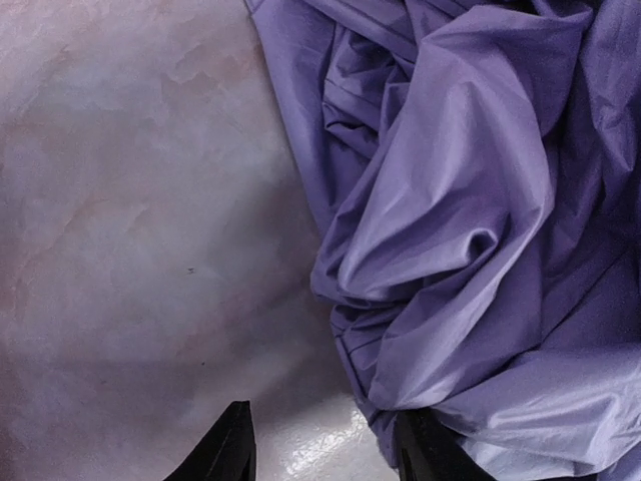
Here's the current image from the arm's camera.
d_depth(the point at (122, 377), the umbrella at (471, 199)) = 2.8 centimeters
estimated depth of the point at (319, 24) = 13.1 centimeters
distance between the umbrella at (471, 199) and the point at (346, 315) = 5.5 centimeters
